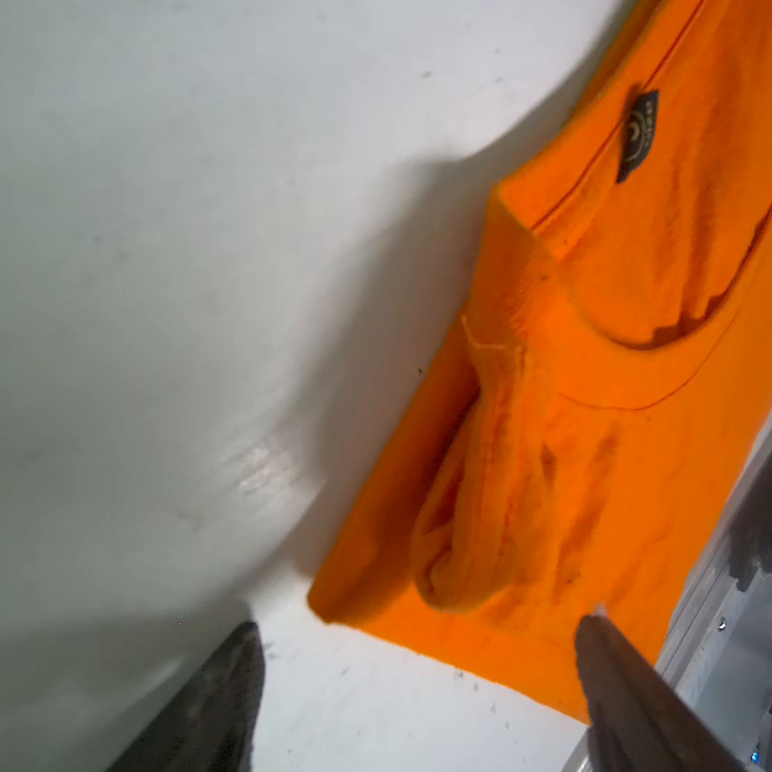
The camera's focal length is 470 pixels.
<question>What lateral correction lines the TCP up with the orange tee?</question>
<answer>1.4cm right</answer>
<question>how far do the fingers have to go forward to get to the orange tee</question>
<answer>0.5cm</answer>
